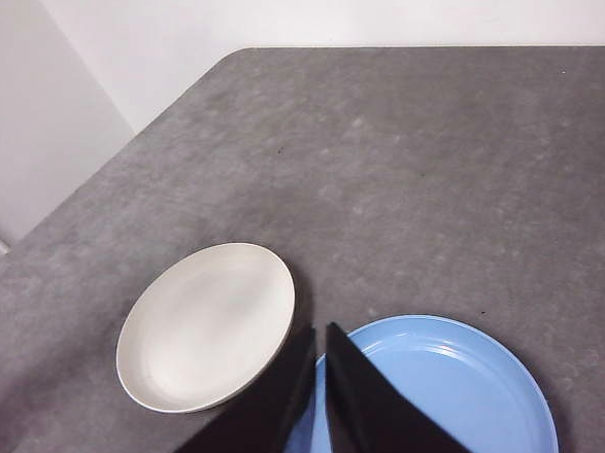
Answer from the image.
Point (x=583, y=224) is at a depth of 438 millimeters.
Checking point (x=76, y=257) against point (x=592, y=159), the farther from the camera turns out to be point (x=76, y=257).
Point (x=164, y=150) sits 795 millimeters from the camera.
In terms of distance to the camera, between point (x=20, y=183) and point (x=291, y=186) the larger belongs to point (x=20, y=183).
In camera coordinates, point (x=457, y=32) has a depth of 708 millimeters.
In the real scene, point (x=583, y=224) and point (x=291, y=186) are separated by 343 millimeters, point to point.
